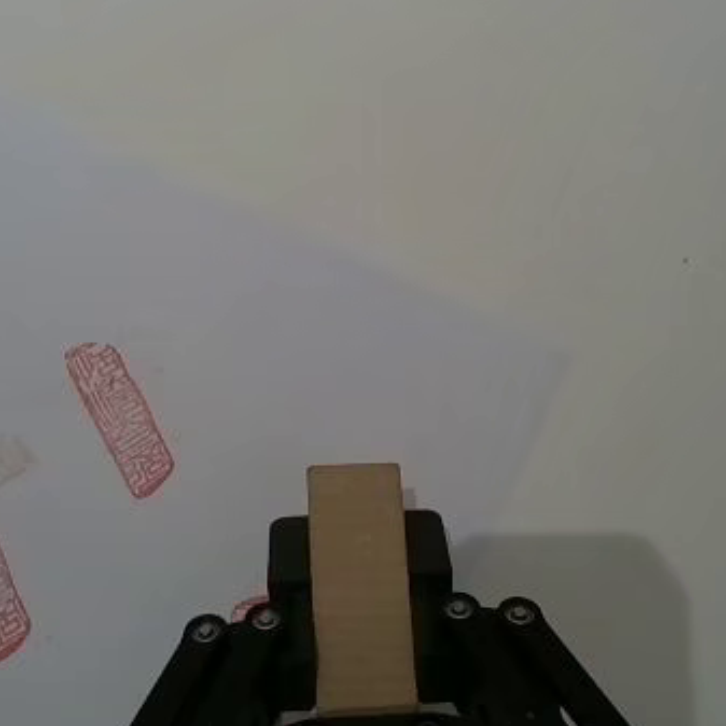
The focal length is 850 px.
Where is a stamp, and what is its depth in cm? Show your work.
Location: (113, 401)
Endpoints: (83, 346), (159, 486)
Size in the image = √((159 - 83)² + (486 - 346)²) = 159 px
Actual size ≈ 3.9 cm
Distance = focal length · actual size / size in the image = 850 · 3.9 / 159 = 20.8 cm
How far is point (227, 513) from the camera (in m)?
0.188
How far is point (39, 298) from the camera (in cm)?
20.7
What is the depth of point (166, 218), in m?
0.213
